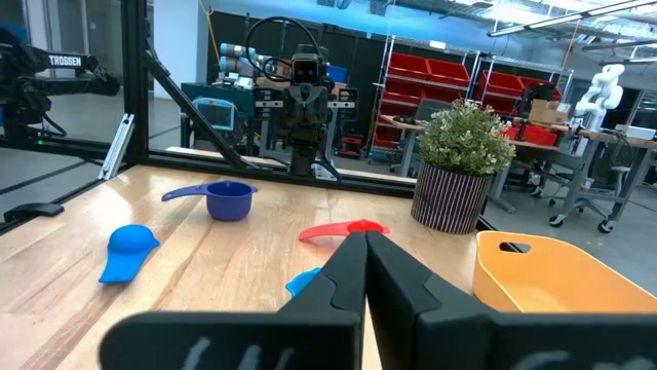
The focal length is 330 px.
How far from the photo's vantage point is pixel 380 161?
14.862 feet

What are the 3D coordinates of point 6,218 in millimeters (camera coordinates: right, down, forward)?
(-436, 42, 444)

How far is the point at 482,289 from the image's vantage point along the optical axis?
40.5cm

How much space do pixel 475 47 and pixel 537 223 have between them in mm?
2629

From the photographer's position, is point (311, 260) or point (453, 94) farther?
point (453, 94)

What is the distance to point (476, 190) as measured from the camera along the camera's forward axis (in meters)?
0.587

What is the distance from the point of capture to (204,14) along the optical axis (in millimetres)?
4552

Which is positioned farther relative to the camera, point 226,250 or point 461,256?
point 461,256

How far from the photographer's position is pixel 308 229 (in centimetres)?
51.7

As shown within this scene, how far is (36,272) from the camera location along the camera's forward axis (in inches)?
13.82

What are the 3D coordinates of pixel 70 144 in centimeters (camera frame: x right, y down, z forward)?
(-57.6, -9.4, 72.9)

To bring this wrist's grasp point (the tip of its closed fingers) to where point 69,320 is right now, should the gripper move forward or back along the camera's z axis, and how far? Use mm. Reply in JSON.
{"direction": "forward", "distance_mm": 190}

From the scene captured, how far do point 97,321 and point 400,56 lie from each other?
4628 millimetres

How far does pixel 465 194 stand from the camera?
0.587m

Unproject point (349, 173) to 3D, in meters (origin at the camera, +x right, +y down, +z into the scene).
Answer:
(0.052, -0.036, 0.866)

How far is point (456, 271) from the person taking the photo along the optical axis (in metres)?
0.485

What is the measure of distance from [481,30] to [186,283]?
210.02 inches

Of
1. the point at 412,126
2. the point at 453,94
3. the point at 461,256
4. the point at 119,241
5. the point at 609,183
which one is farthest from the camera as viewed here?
the point at 453,94

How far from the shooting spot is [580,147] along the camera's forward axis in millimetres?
3660

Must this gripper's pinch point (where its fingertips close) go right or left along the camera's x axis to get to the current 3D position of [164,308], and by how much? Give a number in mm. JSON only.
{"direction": "left", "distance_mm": 176}

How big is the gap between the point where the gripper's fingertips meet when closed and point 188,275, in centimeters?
33.8

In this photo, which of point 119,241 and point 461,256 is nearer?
point 119,241

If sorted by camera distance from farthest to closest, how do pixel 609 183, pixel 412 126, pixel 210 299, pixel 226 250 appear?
1. pixel 609 183
2. pixel 412 126
3. pixel 226 250
4. pixel 210 299

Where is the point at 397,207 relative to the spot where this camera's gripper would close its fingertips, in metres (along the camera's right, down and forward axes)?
(0.135, 0.025, 0.601)

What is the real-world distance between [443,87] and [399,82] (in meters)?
0.580

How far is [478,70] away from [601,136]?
1.704 m

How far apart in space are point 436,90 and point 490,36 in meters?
1.177
